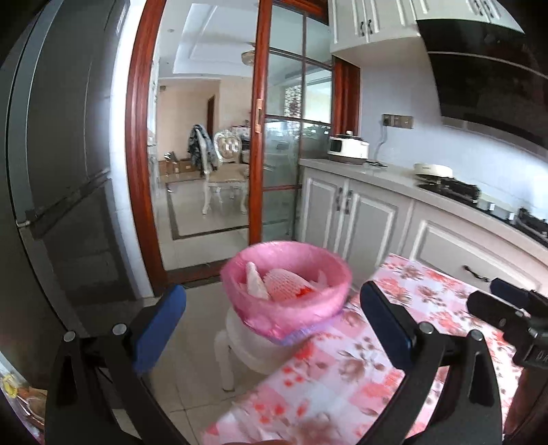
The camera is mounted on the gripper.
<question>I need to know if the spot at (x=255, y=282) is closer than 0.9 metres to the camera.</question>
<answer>Yes</answer>
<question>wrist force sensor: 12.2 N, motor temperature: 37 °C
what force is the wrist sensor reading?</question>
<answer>12.2 N</answer>
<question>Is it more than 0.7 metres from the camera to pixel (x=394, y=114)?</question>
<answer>Yes</answer>
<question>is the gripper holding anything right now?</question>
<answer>no, its jaws are apart with nothing between them.</answer>
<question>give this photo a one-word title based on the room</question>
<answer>kitchen</answer>
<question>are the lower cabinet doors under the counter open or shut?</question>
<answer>the lower cabinet doors are shut.</answer>
